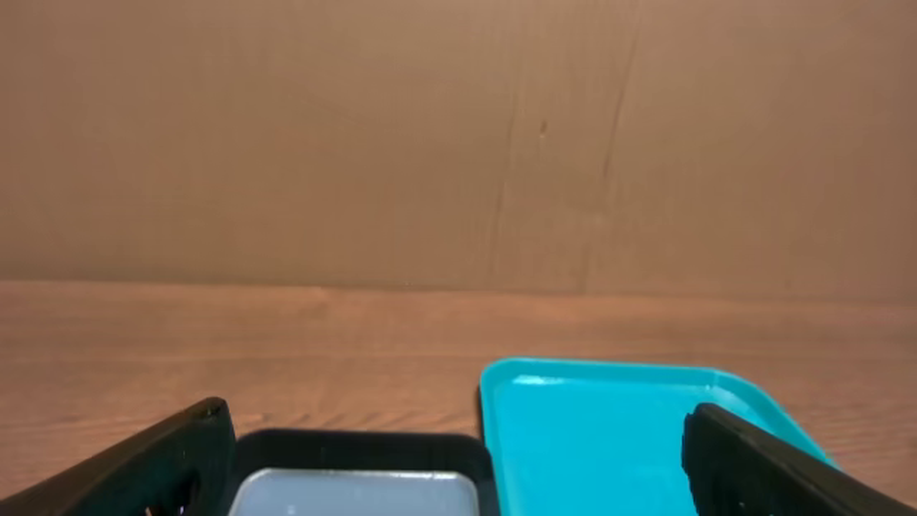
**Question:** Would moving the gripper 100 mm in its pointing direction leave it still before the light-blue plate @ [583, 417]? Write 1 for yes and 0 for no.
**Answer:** 1

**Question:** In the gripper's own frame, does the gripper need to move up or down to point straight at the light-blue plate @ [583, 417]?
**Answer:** down

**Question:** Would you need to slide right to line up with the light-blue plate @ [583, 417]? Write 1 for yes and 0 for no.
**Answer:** 1

